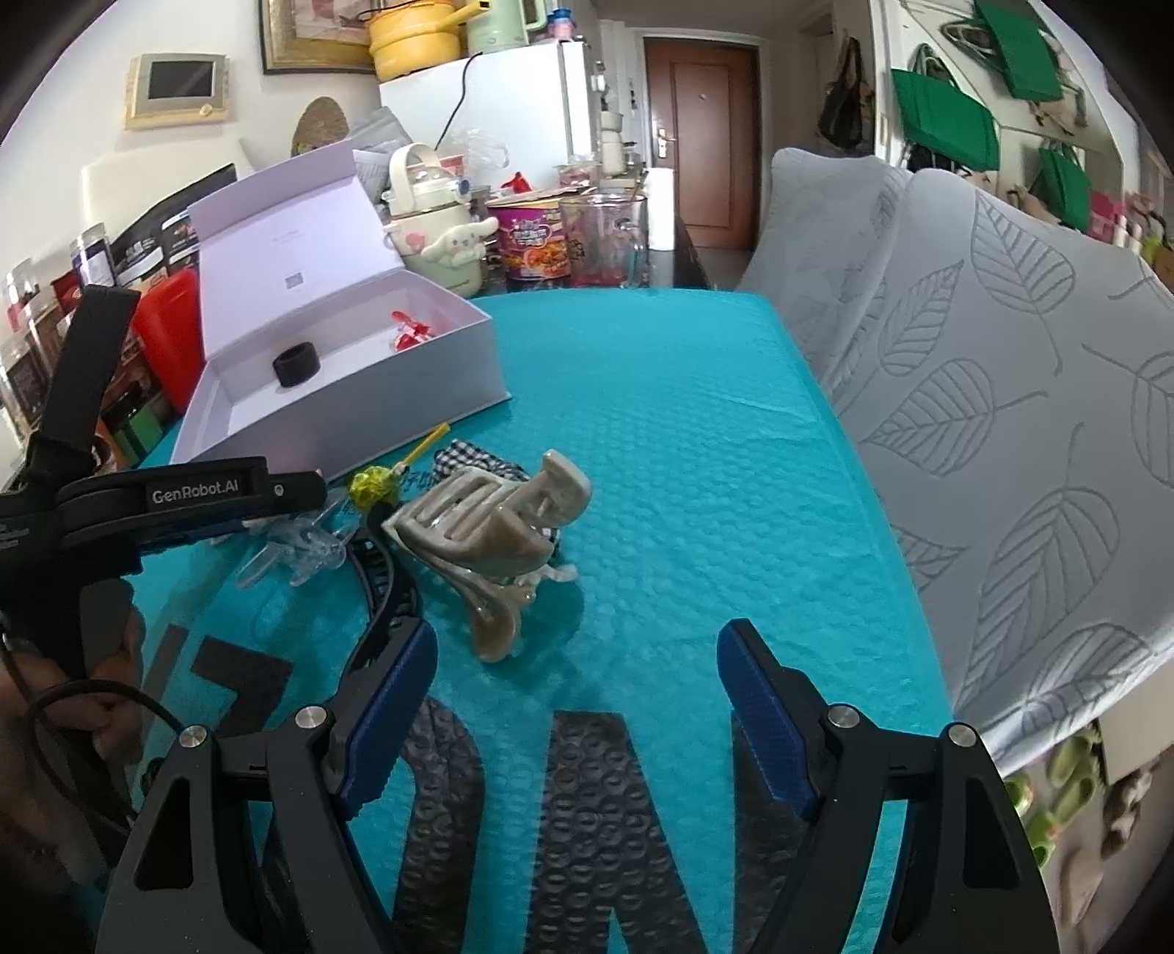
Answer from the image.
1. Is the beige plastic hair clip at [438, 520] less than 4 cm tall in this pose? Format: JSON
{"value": false}
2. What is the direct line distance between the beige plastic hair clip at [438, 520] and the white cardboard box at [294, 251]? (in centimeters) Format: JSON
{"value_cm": 43.7}
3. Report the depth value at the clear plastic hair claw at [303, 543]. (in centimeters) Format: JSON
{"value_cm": 17.9}
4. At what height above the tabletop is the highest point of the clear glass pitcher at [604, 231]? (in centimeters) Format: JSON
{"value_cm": 9.0}
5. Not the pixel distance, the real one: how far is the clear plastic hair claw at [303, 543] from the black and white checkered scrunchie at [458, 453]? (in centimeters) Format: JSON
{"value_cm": 8.9}
